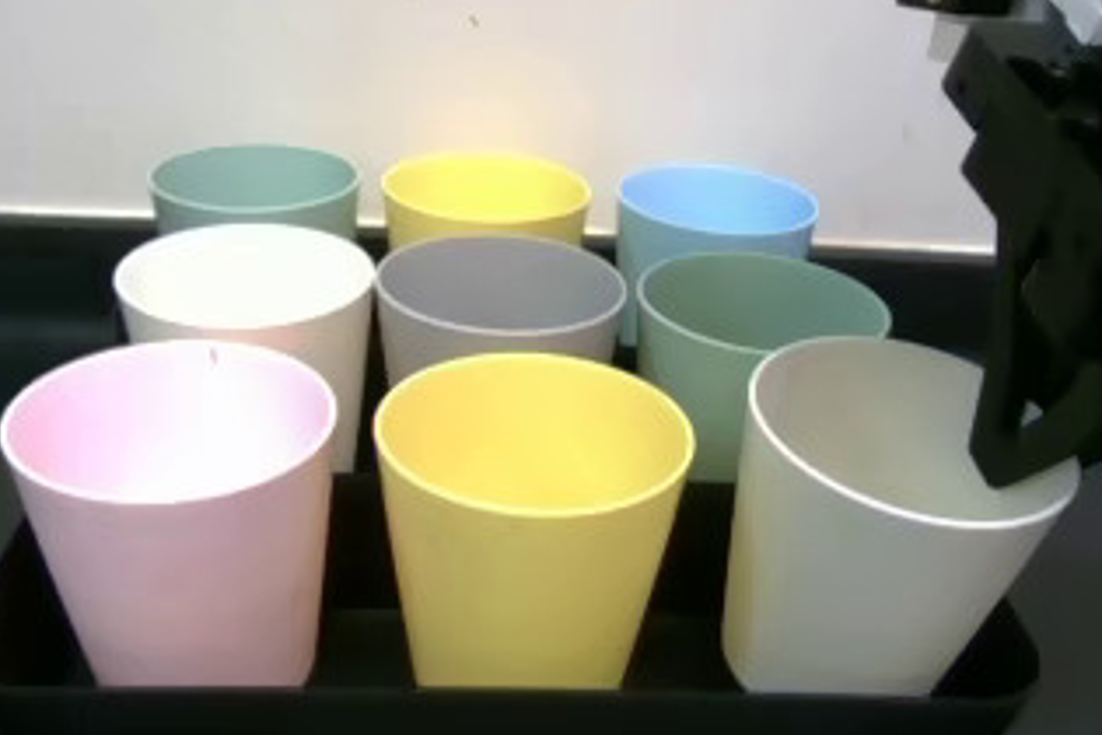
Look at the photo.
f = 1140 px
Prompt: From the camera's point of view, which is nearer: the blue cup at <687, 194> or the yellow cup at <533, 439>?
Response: yellow cup

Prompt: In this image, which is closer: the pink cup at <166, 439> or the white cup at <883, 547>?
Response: white cup

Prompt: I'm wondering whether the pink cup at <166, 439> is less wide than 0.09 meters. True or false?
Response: true

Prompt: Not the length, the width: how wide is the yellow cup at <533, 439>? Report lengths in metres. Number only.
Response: 0.064

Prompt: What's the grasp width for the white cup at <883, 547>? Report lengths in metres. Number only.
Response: 0.067

